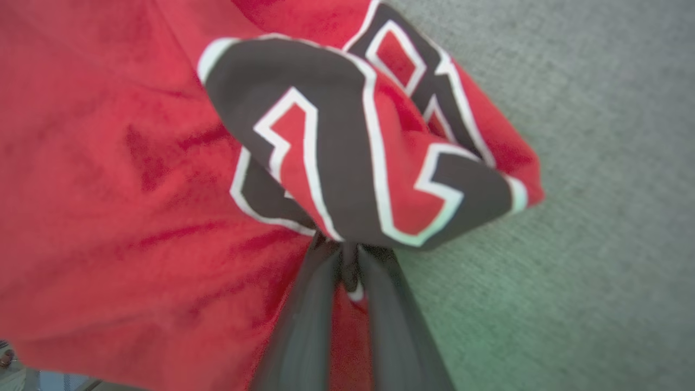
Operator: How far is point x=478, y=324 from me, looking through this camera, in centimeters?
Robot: 8.6 cm.
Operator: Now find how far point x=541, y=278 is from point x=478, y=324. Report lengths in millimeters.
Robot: 24 mm.
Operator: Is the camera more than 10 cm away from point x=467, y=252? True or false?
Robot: False.
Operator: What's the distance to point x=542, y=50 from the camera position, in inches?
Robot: 3.0 in.
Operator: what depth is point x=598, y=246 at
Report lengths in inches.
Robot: 3.0 in.
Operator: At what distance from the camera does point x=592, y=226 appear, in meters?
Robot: 0.077 m.
